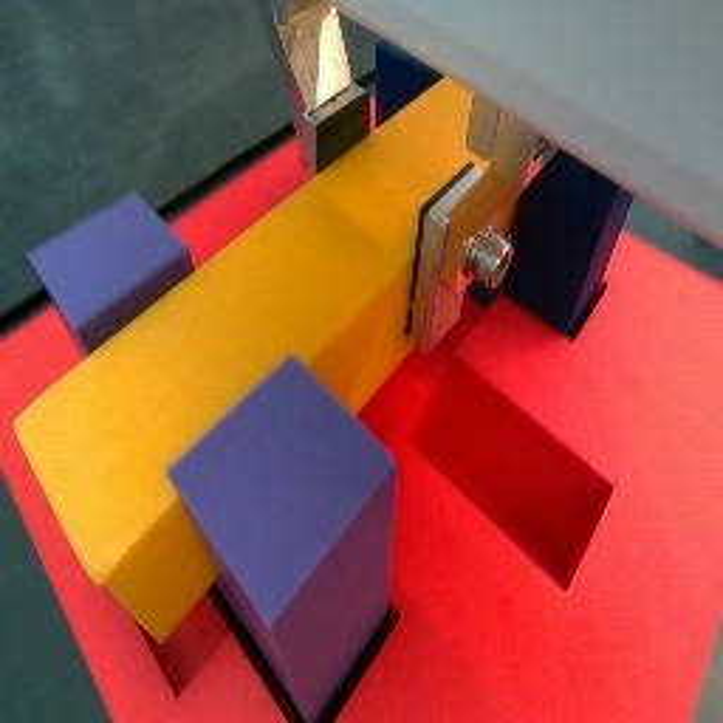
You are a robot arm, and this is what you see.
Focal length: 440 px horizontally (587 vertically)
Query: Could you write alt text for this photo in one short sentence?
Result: A gripper holds a yellow block among purple and dark blue posts on a red base with slots.
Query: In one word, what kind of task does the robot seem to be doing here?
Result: Assembly
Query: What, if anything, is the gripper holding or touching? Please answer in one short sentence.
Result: The gripper is holding a long yellow block between its metal fingers.
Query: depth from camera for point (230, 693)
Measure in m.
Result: About 0.109 m
